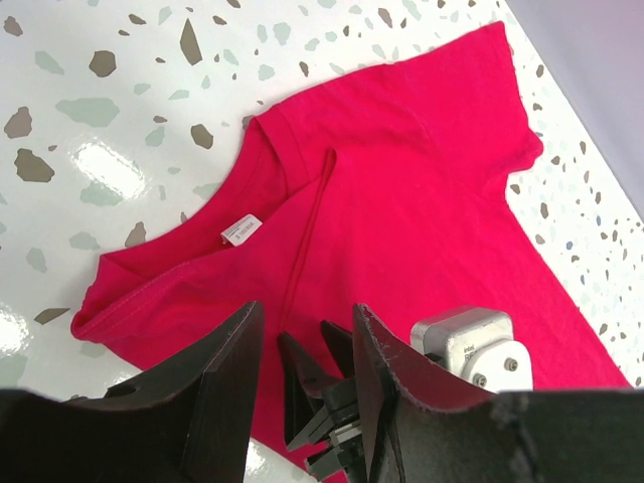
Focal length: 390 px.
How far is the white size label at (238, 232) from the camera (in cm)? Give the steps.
Real span ≈ 2.8 cm
Edge pixels: (225, 243), (257, 219)
Span in pixels = √((257 - 225)² + (243 - 219)²) = 40 px
Distance = focal length · real span / span in pixels = 390 · 2.8 / 40 = 27.3 cm
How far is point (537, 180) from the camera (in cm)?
48.3
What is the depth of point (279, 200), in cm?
31.2
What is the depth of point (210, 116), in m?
0.29
